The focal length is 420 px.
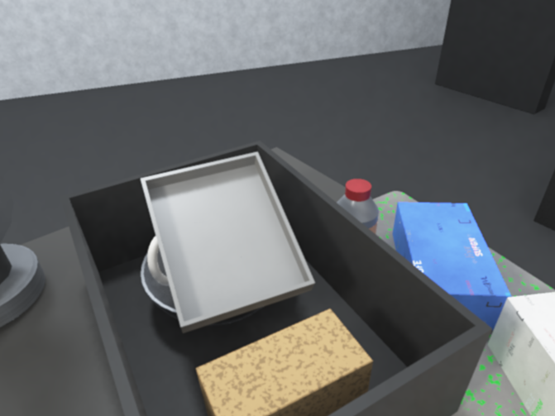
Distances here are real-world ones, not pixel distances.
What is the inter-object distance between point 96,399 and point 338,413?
0.881 ft

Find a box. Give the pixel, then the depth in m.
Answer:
[281,386], 0.309 m

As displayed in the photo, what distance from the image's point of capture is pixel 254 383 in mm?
312

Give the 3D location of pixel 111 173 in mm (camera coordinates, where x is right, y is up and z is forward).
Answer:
(-813, 169, 2091)

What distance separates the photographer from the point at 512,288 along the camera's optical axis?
1.679 ft

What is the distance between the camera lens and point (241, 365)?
325 mm

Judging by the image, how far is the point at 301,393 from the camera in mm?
304

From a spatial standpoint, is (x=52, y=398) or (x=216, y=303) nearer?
(x=216, y=303)

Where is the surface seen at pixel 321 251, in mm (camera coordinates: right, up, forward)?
(53, -52, 513)

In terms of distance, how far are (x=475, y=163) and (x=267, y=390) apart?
79.88 inches

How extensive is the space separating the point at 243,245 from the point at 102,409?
208 millimetres

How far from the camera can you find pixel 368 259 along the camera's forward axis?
1.399 ft

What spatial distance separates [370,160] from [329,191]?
4.813ft

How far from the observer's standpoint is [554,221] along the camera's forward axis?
1602mm

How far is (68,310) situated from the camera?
1.676 feet

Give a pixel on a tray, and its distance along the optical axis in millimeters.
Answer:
(224,240), 426 millimeters

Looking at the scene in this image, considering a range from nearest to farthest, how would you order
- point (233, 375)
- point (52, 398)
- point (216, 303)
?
point (233, 375)
point (216, 303)
point (52, 398)

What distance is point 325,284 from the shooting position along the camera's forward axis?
1.720ft

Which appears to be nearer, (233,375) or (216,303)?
(233,375)
